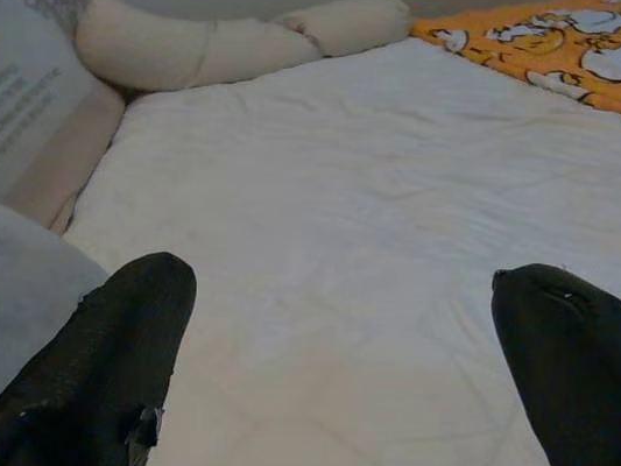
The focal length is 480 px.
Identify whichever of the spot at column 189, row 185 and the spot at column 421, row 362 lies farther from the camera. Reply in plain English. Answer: The spot at column 189, row 185 is the farther one.
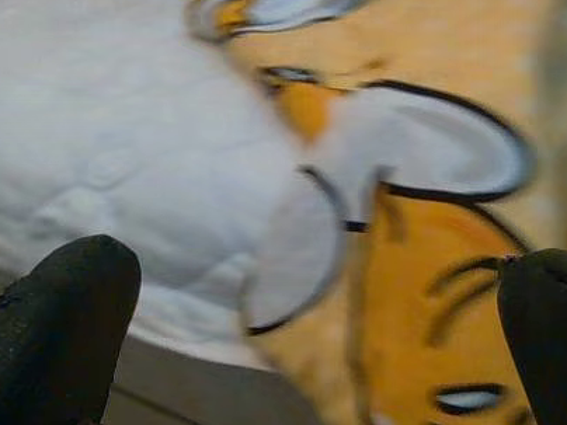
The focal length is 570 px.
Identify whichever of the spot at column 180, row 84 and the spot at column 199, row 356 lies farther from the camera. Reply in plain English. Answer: The spot at column 180, row 84 is the farther one.
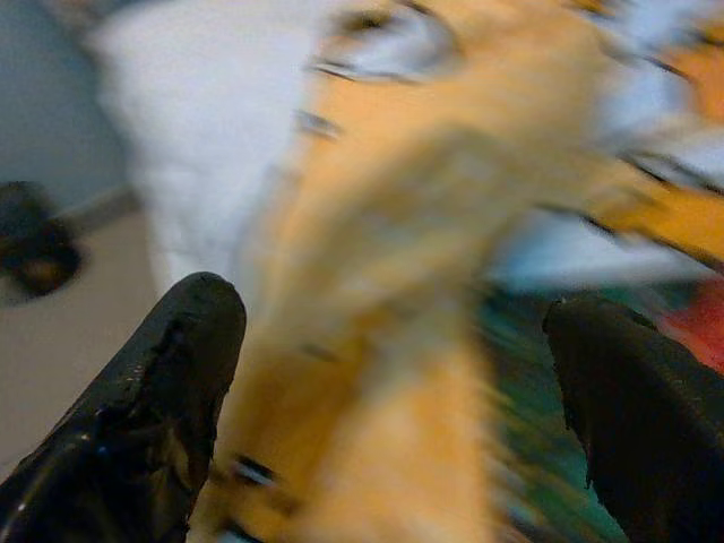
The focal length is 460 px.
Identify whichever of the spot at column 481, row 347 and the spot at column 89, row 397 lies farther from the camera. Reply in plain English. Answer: The spot at column 481, row 347 is the farther one.
